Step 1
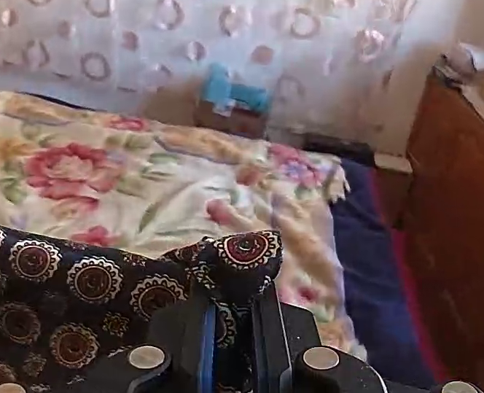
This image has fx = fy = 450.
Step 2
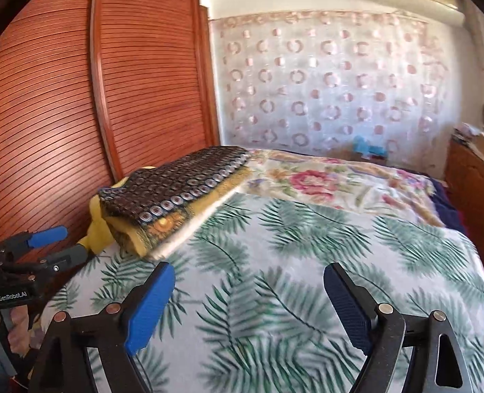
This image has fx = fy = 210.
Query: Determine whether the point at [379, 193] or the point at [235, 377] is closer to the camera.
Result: The point at [235, 377].
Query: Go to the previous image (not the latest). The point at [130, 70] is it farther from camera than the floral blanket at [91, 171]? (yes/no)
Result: Yes.
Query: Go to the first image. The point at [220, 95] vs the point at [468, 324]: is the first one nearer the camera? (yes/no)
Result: No.
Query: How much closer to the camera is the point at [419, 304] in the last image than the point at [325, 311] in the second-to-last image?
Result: 2.3 feet.
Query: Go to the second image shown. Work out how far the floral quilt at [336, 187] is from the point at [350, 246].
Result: ~2.3 feet.
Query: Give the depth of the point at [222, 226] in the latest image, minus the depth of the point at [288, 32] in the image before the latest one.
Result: -4.8 feet.
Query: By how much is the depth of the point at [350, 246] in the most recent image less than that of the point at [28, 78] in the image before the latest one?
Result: 5.5 feet.
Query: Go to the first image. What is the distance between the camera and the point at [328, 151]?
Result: ~6.4 feet.
